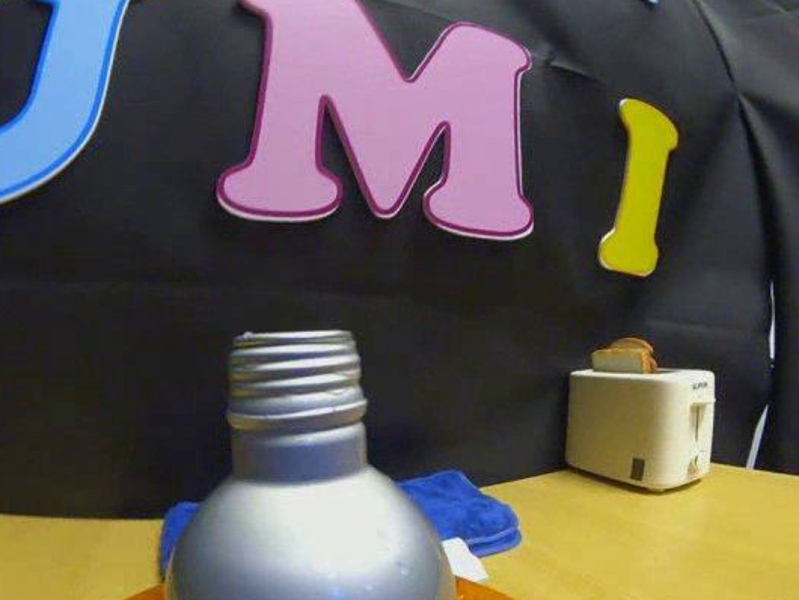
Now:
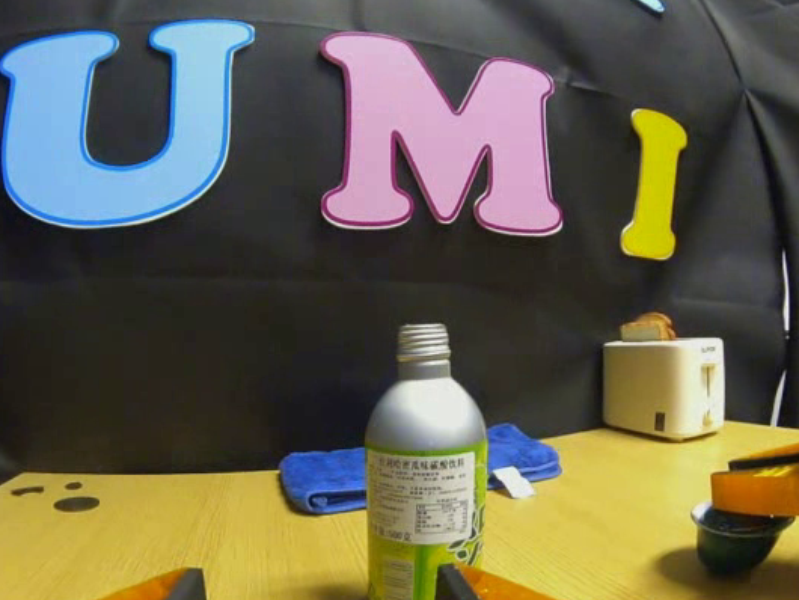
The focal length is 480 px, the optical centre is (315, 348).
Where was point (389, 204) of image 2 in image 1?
[310, 189]
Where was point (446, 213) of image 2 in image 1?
[387, 204]
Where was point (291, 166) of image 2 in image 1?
[187, 137]
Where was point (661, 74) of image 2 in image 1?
[652, 65]
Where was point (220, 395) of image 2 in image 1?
[83, 431]
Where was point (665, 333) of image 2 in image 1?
[647, 364]
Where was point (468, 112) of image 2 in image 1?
[423, 80]
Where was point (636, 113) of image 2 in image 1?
[625, 103]
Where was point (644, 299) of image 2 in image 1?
[619, 320]
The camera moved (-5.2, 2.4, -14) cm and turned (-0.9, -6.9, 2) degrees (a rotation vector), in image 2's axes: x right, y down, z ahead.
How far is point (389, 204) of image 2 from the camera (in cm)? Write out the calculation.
Match in image 1: (310, 189)
Lens distortion: too large to triangulate
Depth ≈ 55.3 cm
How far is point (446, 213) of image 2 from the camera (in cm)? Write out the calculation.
Match in image 1: (387, 204)
Lens distortion: too large to triangulate
Depth ≈ 56.9 cm
